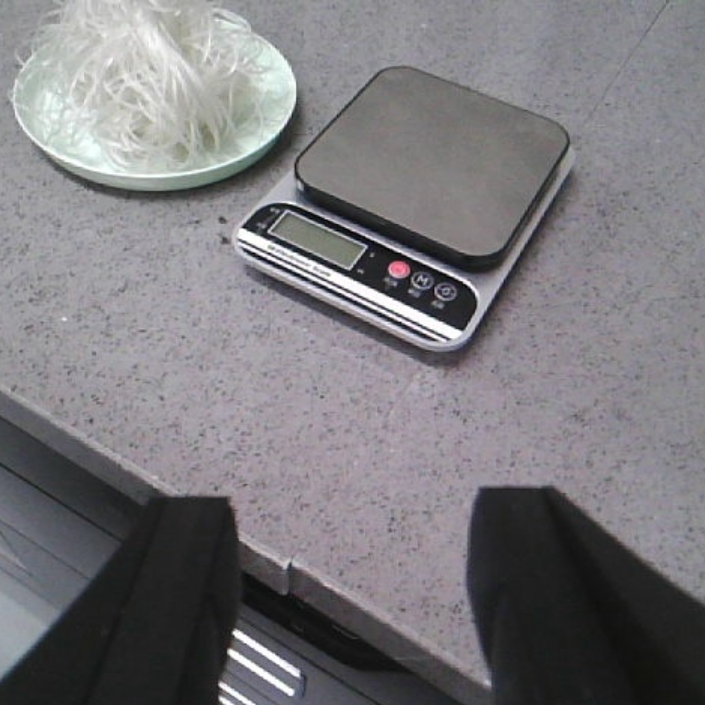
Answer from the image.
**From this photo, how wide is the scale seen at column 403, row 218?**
14.2cm

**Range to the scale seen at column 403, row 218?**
41.8cm

